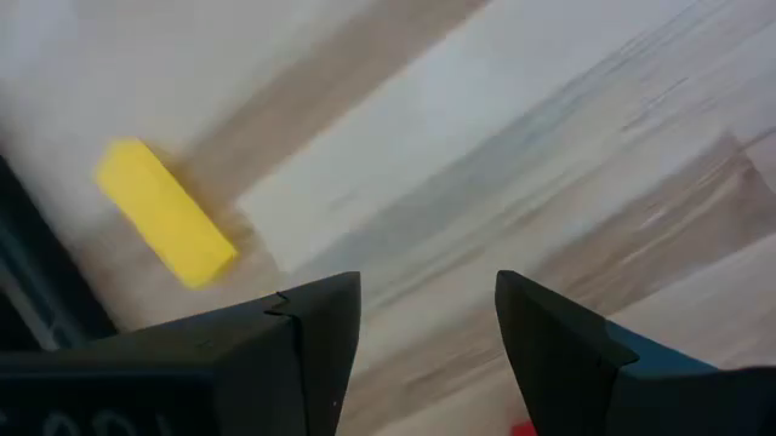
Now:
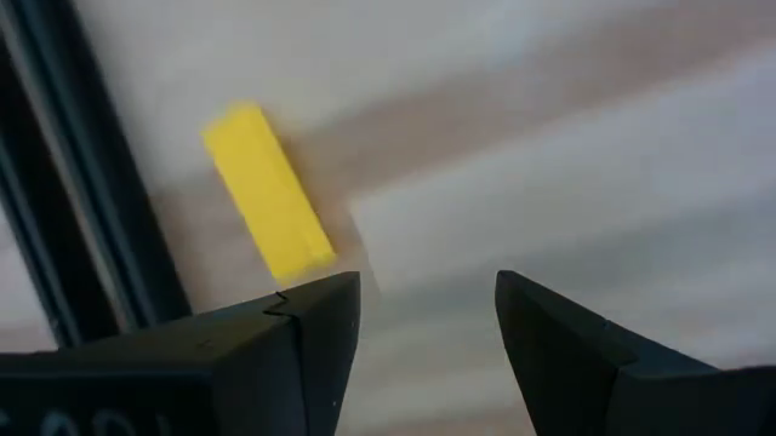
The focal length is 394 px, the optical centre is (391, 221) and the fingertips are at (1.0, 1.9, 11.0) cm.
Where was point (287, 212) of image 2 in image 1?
[185, 226]
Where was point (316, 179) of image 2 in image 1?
[204, 189]
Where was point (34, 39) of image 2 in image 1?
out of view
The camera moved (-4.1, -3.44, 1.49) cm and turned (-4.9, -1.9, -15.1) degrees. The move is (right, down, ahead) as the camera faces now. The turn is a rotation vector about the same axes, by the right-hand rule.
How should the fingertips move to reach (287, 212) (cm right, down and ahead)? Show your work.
Same point in image 1: (185, 226)
Lens distortion: small
Without the rotation = (185, 226) rotated by (4.9, 1.9, 15.1) degrees = (210, 141)
Shift in x = 210 - 287 = -77 px
Pixels from centre = 210 - 391 = -181 px
Depth = (focal length * move right - pixels from centre * move ahead) / shift = (394 * (-4.1) - (-181) * 1.49) / (-77) = (-1615.4 - (-269.69)) / (-77) = -1345.71 / (-77) = 17.5 cm
Right of the camera = (x - centre x) * depth / focal length = (287 - 391) * 17.5 / 394 = -4.6 cm
Down from the camera = (y - centre y) * depth / focal length = (212 - 221) * 17.5 / 394 = -0.4 cm
Offset = (right, down, depth) - fingertips = (-4.6, -0.4, 17.5) - (1.0, 1.9, 11.0) = (-5.6, -2.3, 6.5) cm
Between the fingers? no
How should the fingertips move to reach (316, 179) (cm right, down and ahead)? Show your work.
Same point in image 1: (204, 189)
Lens distortion: small
Without the rotation = (204, 189) rotated by (4.9, 1.9, 15.1) degrees = (236, 110)
Shift in x = 236 - 316 = -80 px
Pixels from centre = 236 - 391 = -155 px
Depth = (focal length * move right - pixels from centre * move ahead) / shift = (394 * (-4.1) - (-155) * 1.49) / (-80) = (-1615.4 - (-230.95)) / (-80) = -1384.45 / (-80) = 17.3 cm
Right of the camera = (x - centre x) * depth / focal length = (316 - 391) * 17.3 / 394 = -3.3 cm
Down from the camera = (y - centre y) * depth / focal length = (179 - 221) * 17.3 / 394 = -1.8 cm
Offset = (right, down, depth) - fingertips = (-3.3, -1.8, 17.3) - (1.0, 1.9, 11.0) = (-4.3, -3.7, 6.3) cm
Between the fingers? no
